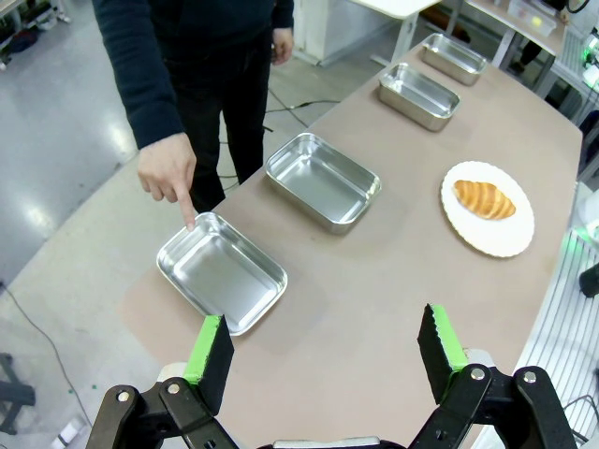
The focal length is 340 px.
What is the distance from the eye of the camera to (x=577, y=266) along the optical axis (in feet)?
2.404

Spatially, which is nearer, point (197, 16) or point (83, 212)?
point (197, 16)

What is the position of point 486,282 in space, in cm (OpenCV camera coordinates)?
(34.0, 9.6, 55.1)

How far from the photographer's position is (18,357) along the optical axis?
1.201 m

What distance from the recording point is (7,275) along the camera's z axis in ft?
4.611

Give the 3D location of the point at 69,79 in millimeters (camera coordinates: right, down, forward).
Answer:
(-1906, -1247, 2158)

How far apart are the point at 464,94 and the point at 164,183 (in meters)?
0.788

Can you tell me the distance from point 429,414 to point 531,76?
3.136 meters

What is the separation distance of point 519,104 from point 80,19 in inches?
163.74

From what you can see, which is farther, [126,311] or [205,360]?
[126,311]

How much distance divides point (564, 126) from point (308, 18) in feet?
5.690

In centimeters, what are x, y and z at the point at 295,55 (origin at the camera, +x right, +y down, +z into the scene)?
(-3.2, -125.1, 222.8)

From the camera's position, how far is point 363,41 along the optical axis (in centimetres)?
232.7

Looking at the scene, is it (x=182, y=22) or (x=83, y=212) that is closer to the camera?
(x=182, y=22)

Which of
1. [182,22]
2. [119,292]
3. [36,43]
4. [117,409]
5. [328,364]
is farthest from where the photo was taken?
[36,43]

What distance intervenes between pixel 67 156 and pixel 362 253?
6.803ft

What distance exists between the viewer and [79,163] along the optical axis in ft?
5.798

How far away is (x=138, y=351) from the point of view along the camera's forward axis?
51.19 inches

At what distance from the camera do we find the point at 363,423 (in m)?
0.438

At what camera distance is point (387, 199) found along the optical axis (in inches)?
24.54

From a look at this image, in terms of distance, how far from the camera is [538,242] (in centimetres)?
59.4

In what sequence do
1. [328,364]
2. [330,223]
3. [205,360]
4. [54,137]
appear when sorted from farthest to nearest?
1. [54,137]
2. [330,223]
3. [328,364]
4. [205,360]

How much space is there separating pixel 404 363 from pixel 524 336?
24.7cm
